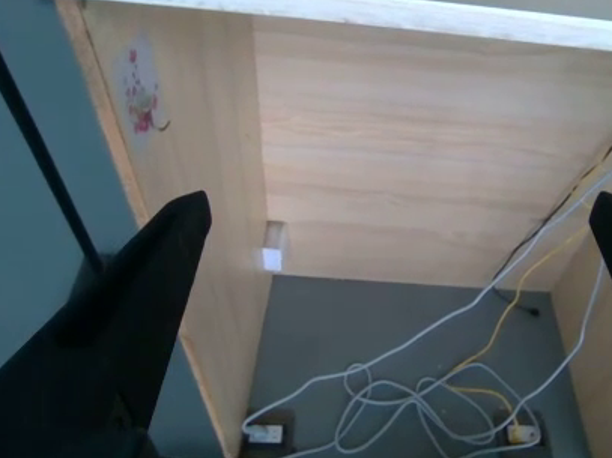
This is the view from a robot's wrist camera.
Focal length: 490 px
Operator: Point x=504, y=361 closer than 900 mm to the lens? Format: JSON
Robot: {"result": false}
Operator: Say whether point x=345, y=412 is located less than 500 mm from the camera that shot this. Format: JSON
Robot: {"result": false}
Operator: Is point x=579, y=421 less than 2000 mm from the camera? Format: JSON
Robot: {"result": true}
